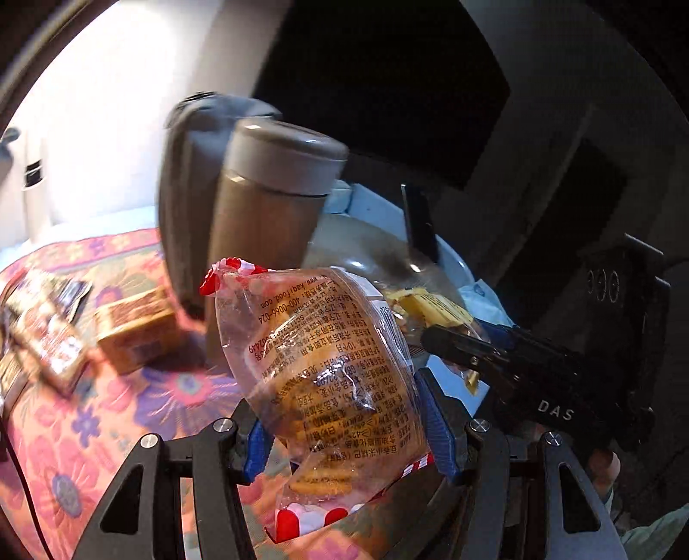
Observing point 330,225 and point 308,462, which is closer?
point 308,462

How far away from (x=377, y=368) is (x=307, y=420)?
28mm

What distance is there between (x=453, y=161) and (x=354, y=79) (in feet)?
1.705

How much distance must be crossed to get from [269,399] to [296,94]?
430 mm

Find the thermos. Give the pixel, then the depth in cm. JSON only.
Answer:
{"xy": [268, 206], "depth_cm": 12.1}

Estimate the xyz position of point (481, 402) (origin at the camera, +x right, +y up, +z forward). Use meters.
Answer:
(0.187, -0.136, 0.315)

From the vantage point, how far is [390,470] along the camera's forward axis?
78 millimetres

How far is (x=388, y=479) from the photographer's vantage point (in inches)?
3.04

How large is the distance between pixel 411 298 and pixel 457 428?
4.32 inches

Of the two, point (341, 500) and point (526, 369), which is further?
point (526, 369)

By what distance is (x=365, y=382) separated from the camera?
81 millimetres

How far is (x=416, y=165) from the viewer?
63.3 cm

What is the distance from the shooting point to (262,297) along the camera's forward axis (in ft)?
0.283

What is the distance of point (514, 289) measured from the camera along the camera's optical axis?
158.3 cm

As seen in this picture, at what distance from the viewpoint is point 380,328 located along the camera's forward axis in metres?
0.095

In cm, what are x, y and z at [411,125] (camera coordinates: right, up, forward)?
(15.5, 42.5, 51.0)

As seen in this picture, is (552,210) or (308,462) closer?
(308,462)

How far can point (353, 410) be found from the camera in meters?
0.076
